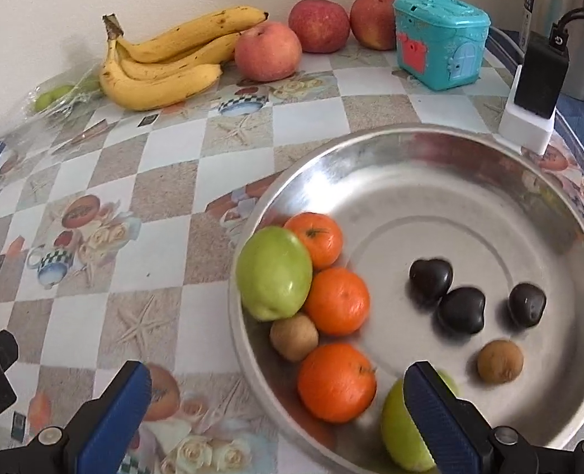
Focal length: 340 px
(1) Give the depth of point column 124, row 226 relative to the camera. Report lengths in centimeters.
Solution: 27.3 centimeters
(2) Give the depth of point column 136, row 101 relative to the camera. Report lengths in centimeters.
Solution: 35.8 centimeters
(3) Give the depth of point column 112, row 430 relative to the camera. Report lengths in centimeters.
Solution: 7.1 centimeters
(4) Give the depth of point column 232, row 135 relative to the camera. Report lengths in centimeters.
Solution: 30.8 centimeters
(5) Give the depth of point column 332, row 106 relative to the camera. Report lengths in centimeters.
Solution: 31.0 centimeters
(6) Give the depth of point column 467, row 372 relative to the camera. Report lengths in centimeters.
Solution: 16.8 centimeters
